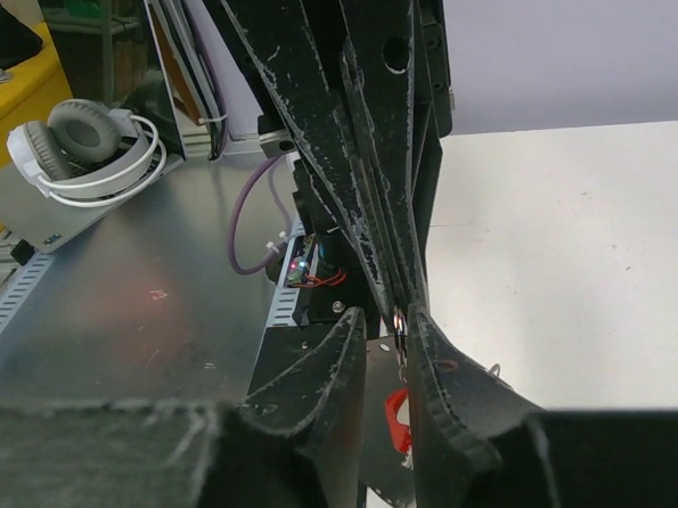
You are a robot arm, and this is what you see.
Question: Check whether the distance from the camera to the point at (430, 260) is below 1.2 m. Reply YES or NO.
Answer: YES

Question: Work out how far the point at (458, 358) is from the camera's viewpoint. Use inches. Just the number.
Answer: 3.9

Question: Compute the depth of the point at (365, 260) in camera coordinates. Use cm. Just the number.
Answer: 15.3

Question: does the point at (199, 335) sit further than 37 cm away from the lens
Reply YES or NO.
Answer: YES

